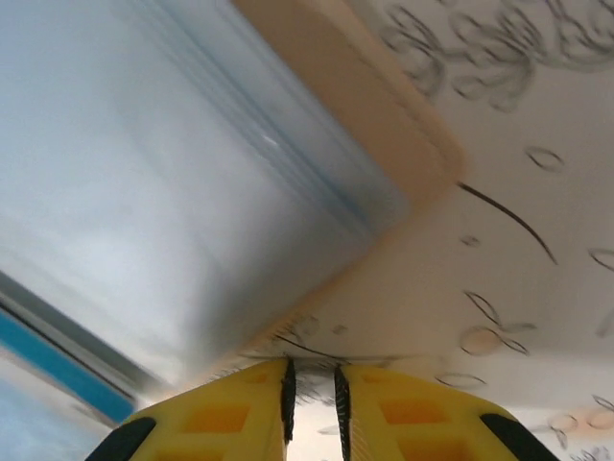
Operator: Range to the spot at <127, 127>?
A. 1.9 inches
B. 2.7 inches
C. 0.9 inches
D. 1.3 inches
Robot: B. 2.7 inches
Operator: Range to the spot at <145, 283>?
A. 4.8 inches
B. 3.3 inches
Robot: B. 3.3 inches
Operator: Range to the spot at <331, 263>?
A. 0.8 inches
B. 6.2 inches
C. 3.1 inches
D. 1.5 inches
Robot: C. 3.1 inches
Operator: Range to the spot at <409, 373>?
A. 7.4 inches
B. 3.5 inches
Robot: B. 3.5 inches
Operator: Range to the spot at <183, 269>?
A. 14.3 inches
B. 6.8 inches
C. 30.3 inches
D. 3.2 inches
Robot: D. 3.2 inches
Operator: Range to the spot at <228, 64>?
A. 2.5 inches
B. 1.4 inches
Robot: A. 2.5 inches
